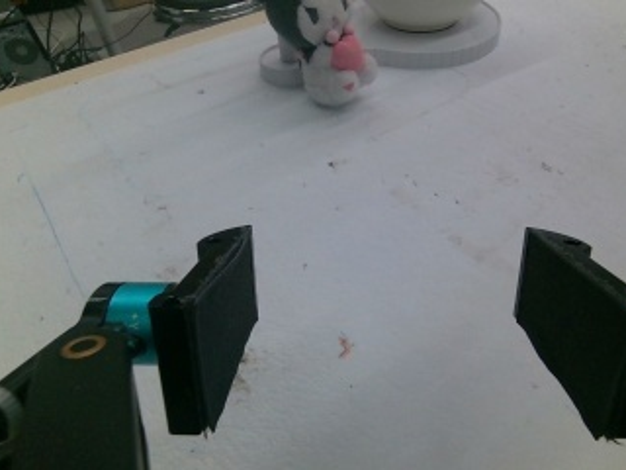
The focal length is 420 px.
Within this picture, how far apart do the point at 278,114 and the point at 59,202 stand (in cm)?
16.5

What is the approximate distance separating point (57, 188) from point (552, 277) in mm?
309

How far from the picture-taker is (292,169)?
291 millimetres

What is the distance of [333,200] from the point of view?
0.27m

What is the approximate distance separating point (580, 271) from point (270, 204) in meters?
0.21

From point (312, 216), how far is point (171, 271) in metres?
0.09

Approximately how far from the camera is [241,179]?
0.947 feet

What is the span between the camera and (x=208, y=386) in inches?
3.02

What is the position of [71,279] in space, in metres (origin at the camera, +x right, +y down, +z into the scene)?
(-0.132, 0.024, 0.242)

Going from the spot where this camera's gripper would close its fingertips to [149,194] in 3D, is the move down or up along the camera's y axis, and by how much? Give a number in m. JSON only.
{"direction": "up", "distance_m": 0.033}

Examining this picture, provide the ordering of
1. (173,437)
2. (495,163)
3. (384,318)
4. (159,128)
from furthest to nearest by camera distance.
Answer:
(159,128) > (495,163) > (384,318) > (173,437)

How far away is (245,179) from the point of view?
288mm

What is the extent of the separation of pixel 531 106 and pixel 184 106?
28.2cm

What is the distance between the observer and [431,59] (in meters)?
0.37

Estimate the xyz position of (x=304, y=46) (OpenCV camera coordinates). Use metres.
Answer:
(-0.006, -0.139, 0.312)

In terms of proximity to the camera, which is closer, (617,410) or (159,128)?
(617,410)

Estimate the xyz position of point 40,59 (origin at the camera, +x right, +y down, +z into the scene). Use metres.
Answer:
(-0.888, -0.573, 1.441)

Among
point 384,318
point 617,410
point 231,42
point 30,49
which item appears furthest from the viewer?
point 30,49

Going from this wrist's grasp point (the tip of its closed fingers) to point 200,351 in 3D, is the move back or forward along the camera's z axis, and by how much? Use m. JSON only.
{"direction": "back", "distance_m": 0.037}

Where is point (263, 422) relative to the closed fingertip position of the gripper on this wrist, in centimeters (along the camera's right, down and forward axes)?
(-4.0, 7.2, 6.8)

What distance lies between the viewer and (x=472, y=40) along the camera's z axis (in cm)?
38.2

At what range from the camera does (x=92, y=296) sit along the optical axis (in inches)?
3.25

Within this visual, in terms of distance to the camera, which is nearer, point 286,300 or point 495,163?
point 286,300

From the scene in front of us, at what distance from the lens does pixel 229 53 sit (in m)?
0.42

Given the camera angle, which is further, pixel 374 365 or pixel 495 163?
pixel 495 163

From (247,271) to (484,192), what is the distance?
8.17 inches

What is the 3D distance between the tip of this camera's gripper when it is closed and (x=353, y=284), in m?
0.11
